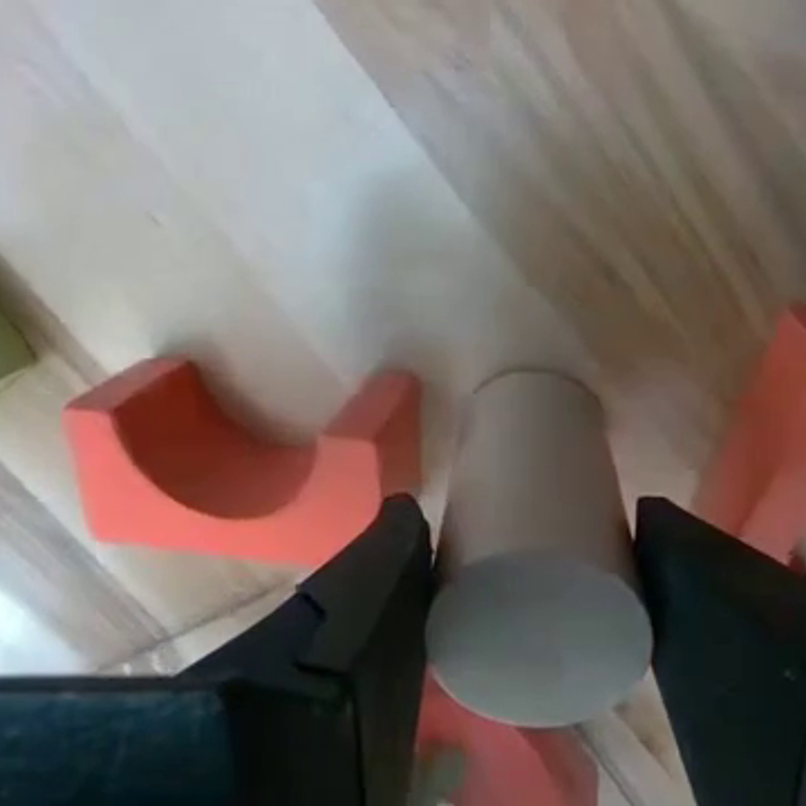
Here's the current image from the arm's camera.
The grey-topped cylinder is roughly 27 millimeters across.
The distance from the camera to the orange arch block at (193, 489) comes out to 140 millimeters.
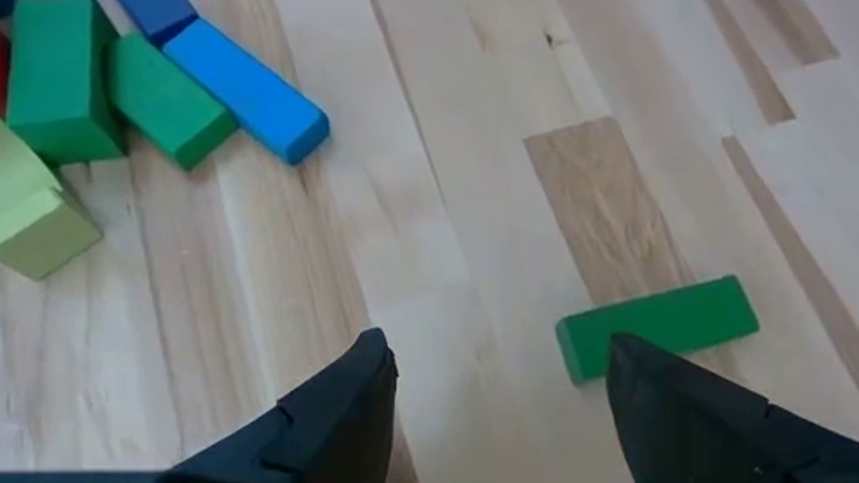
The blue bar block at (279, 117) is roughly 23 millimeters across.
The distance from the camera to the blue bar block at (279, 117) comes out to 232 millimeters.
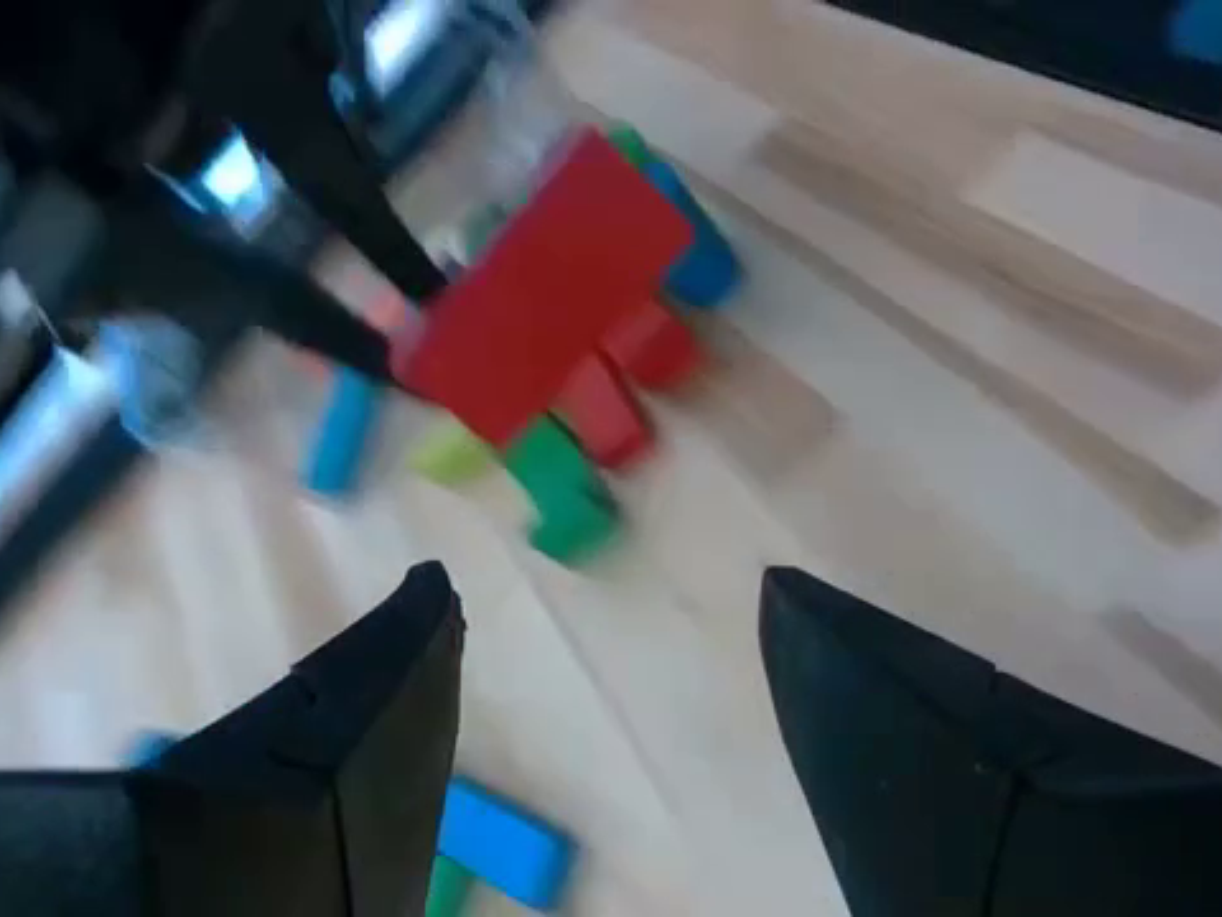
The red block at (581, 255) is roughly 30 millimeters across.
The distance from the camera to the red block at (581, 255) comes out to 166 millimeters.
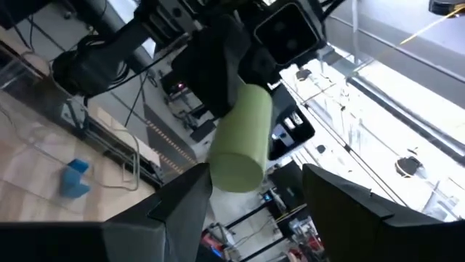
The lime cylinder is roughly 28 millimeters across.
The distance from the camera to the lime cylinder comes out to 107 millimeters.
